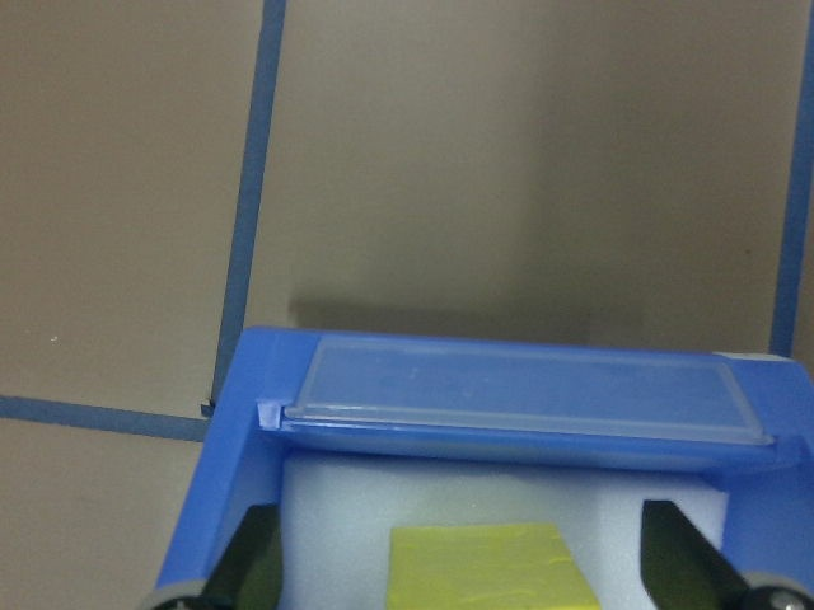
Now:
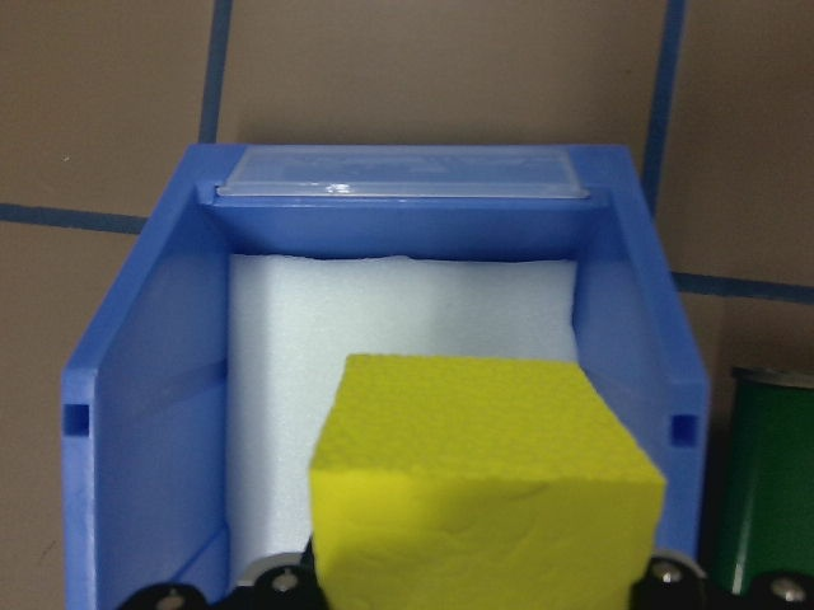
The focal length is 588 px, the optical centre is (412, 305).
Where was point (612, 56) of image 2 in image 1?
[727, 233]
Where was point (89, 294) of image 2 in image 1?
[78, 506]
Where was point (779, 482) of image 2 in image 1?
out of view
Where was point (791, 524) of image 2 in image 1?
out of view
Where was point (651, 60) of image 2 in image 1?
[774, 239]
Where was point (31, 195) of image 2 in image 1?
[6, 382]
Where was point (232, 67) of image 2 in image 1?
[265, 234]
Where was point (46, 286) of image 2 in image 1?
[23, 496]
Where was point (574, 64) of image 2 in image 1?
[682, 241]
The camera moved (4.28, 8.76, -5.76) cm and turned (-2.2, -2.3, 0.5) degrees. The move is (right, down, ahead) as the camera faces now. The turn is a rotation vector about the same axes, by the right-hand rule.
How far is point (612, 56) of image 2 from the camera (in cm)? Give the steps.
Match in image 1: (727, 233)
Lens distortion: small
Corrected for the turn = (727, 233) rotated by (2.2, 2.3, -0.5) degrees = (759, 205)
Parallax in y = 205 − 56 = 149 px
Pixels from centre = 205 − 305 = -100 px
Depth = (focal length × move down − pixels from centre × move ahead) ÷ parallax = (588 × 8.76 − (-100) × (-5.76)) ÷ 149 = (5150.88 − 576) ÷ 149 = 4574.88 ÷ 149 = 30.7 cm
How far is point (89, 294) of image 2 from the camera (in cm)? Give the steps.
Match in image 1: (78, 506)
Lens distortion: small
Corrected for the turn = (78, 506) rotated by (2.2, 2.3, -0.5) degrees = (114, 480)
Parallax in y = 480 − 294 = 186 px
Pixels from centre = 480 − 305 = 175 px
Depth = (focal length × move down − pixels from centre × move ahead) ÷ parallax = (588 × 8.76 − 175 × (-5.76)) ÷ 186 = (5150.88 − (-1008)) ÷ 186 = 6158.88 ÷ 186 = 33.1 cm
